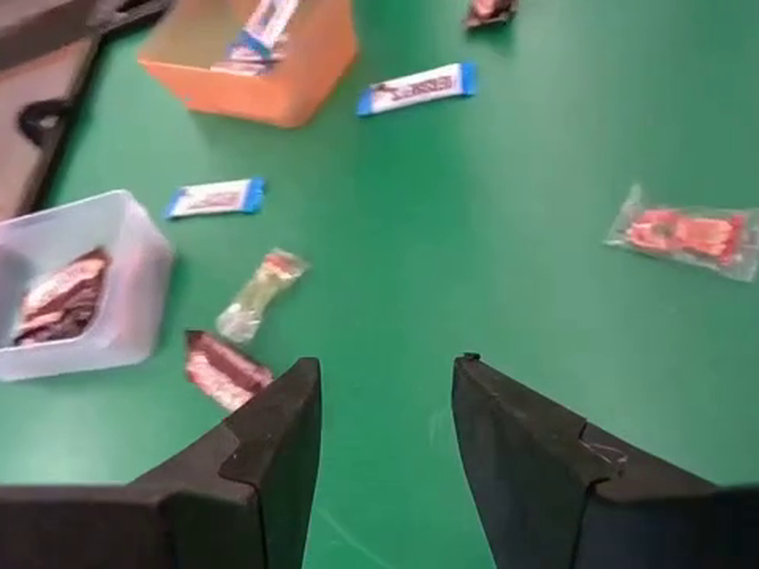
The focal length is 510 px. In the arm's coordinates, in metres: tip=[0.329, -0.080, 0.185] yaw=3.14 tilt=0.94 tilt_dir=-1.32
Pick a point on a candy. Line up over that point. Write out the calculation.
Candy: pixel (443, 81)
Where the gripper would land: (484, 507)
Error right in the image ≈ 0.015 m (measured parallel to the ground, though from here the point appears left of the landing spot)
Error up in the image ≈ 0.308 m
Image right, in the arm's axes = (cos(yaw), sin(yaw)) = (cos(3.14), sin(3.14)) = (-1.000, 0.002)
Image up, in the arm's axes = (-sin(yaw), cos(yaw)) = (-0.002, -1.000)
Move = error right · image right + error up · image up = 0.015 · (-1.000, 0.002) + 0.308 · (-0.002, -1.000) = (-0.016, -0.308) m
New position = tip + move = (0.329, -0.080) + (-0.016, -0.308) = (0.313, -0.388) m
Distance to move = √((-0.016)² + (-0.308)²) = 0.308 m
Lined up to begin with (within 0.02 m)? 0.308 ≥ 0.02, so no
